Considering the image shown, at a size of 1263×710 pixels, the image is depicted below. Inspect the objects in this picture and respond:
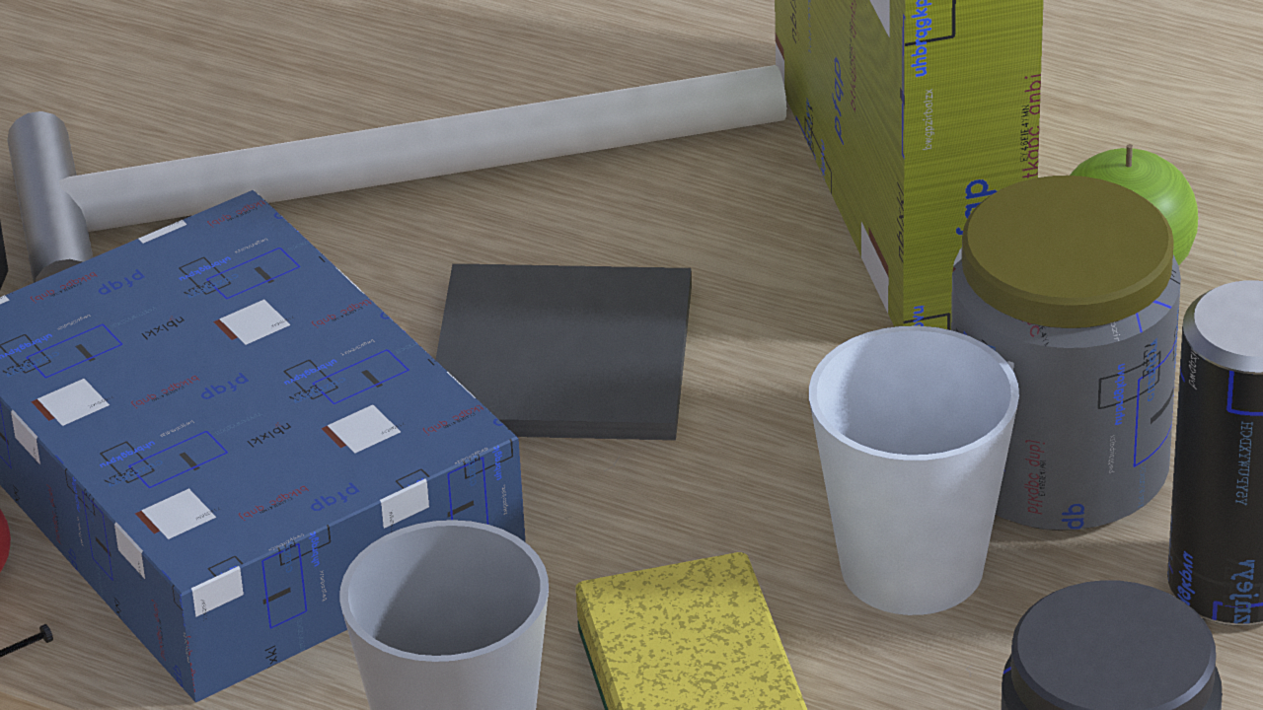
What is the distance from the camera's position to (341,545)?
161.8 centimetres

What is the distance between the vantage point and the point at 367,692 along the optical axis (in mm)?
1541

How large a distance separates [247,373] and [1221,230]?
0.434 meters

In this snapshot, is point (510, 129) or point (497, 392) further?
point (510, 129)

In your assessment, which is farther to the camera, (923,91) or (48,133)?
(48,133)

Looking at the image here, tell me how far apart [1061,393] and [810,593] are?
12.6 cm

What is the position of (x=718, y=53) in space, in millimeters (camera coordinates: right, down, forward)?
(40, -138, 1937)

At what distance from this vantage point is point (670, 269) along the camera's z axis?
179.9cm

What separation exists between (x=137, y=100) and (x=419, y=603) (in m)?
0.435

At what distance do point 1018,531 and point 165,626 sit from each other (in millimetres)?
339

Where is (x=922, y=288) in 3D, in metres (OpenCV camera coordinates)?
(0.120, -0.028, 1.751)

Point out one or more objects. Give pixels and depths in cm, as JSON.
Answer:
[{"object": "tile", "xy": [569, 347], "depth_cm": 176.1}, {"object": "hammer", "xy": [358, 156], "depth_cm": 184.9}]

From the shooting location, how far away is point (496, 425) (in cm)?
165.0

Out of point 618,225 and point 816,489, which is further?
point 618,225

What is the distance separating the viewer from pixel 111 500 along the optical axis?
1623 mm

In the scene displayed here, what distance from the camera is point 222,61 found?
194.6cm

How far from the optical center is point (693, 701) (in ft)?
5.158

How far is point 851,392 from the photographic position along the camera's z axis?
5.376ft
